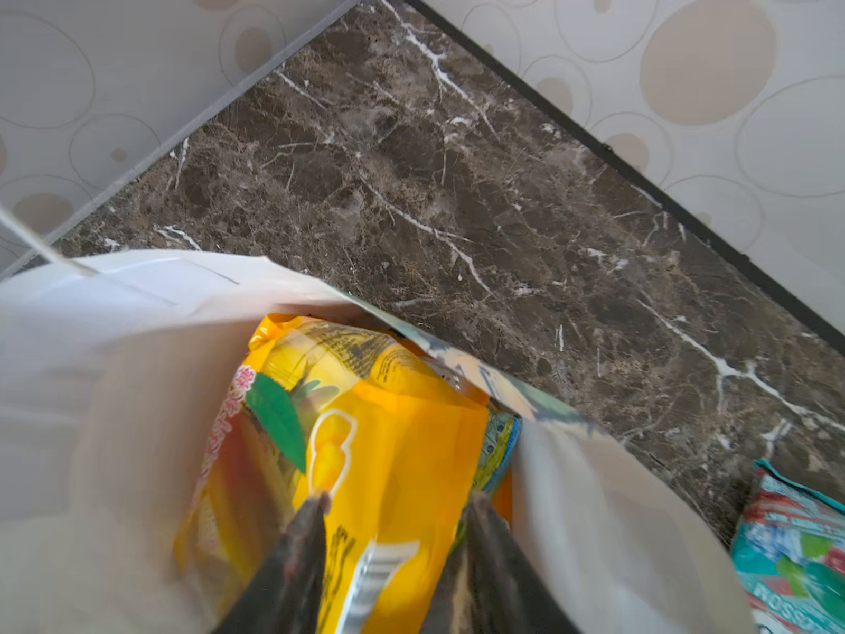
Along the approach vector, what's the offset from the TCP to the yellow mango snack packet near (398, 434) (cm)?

4.0 cm.

